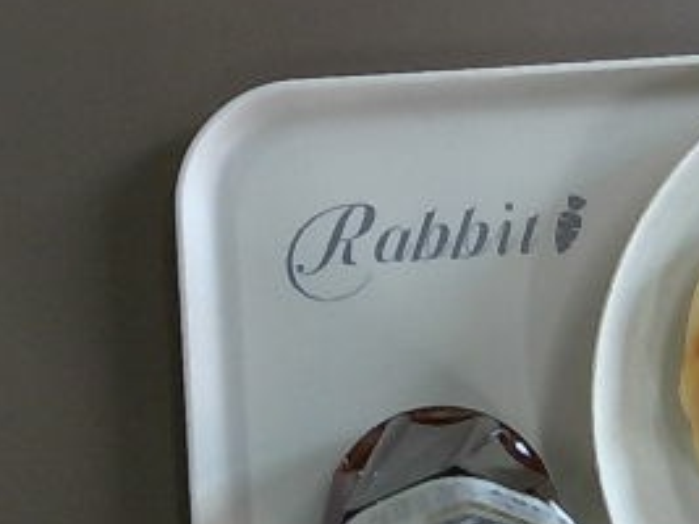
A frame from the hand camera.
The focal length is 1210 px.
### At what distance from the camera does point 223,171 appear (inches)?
roughly 14 in

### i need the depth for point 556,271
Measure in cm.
roughly 35 cm

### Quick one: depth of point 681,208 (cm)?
roughly 33 cm

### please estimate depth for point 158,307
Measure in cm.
roughly 35 cm

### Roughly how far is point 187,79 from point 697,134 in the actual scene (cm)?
roughly 15 cm

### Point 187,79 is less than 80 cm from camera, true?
yes

